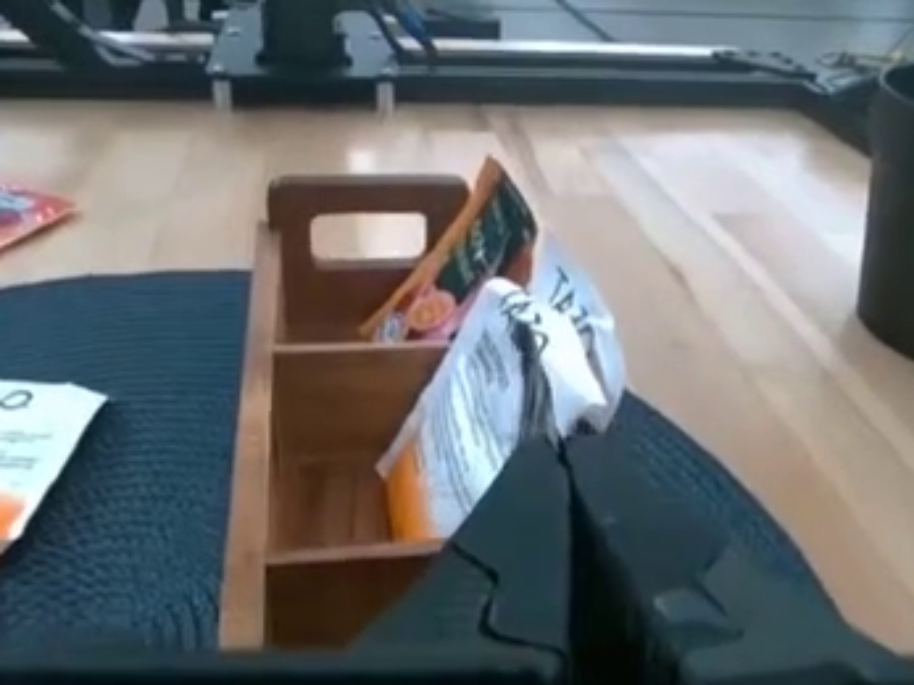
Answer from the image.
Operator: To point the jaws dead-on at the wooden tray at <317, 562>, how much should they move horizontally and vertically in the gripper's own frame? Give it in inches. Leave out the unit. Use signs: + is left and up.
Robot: [+1.6, -1.7]
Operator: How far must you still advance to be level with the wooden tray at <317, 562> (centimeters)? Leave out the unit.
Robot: 4.9
